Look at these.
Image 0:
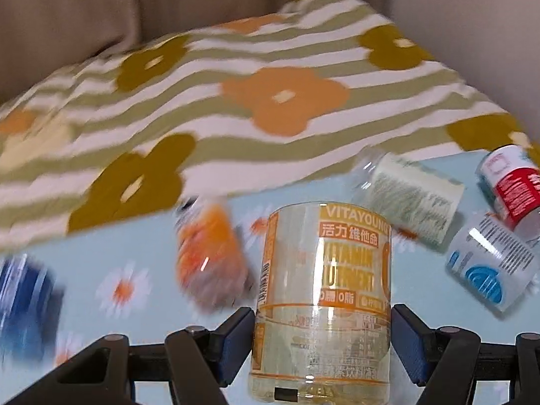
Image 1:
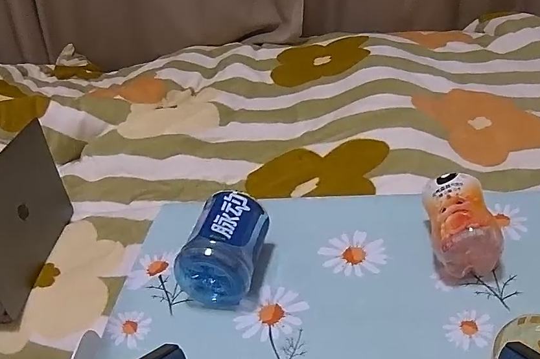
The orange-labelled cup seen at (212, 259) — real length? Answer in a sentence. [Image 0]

I'd put the orange-labelled cup seen at (212, 259) at 0.10 metres.

